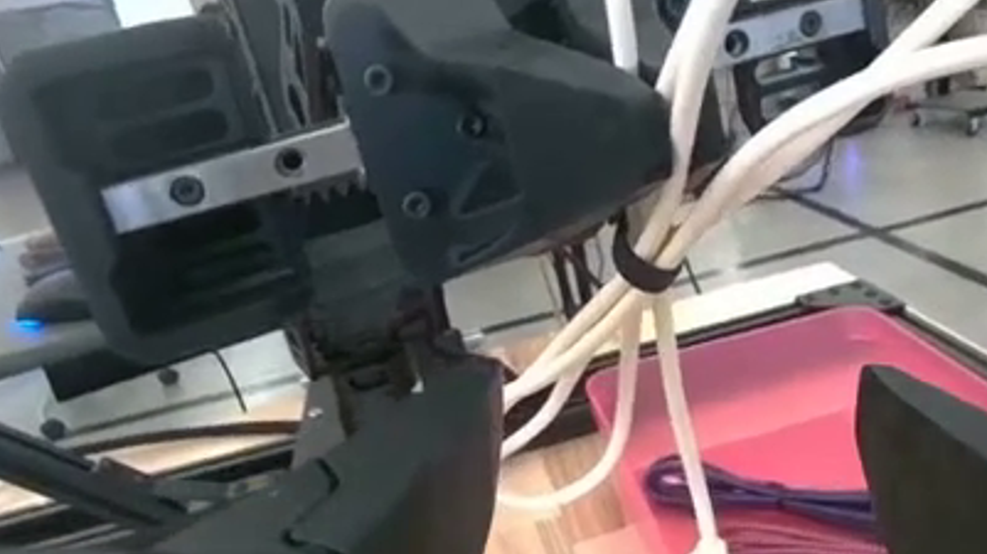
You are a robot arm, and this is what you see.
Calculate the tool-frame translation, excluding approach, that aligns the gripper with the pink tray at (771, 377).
right: 3.7 inches, down: 7.8 inches
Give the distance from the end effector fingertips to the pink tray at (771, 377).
16.6 inches
